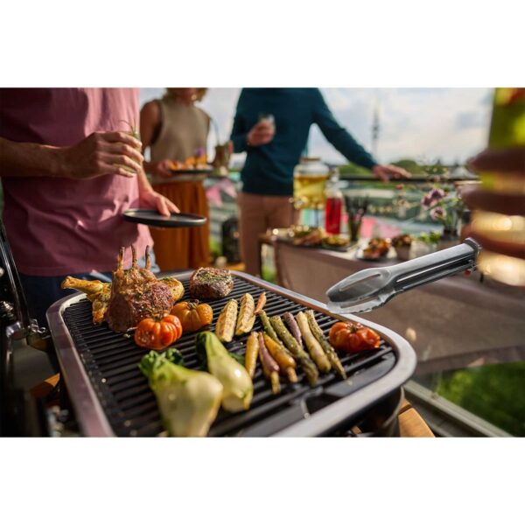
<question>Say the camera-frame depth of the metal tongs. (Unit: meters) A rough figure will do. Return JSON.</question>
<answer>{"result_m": 0.73}</answer>
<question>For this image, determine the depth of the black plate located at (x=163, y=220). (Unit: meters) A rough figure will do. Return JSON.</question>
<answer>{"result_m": 1.15}</answer>
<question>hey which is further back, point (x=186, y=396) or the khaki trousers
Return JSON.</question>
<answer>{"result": "khaki trousers"}</answer>
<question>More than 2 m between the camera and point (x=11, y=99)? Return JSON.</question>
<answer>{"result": false}</answer>
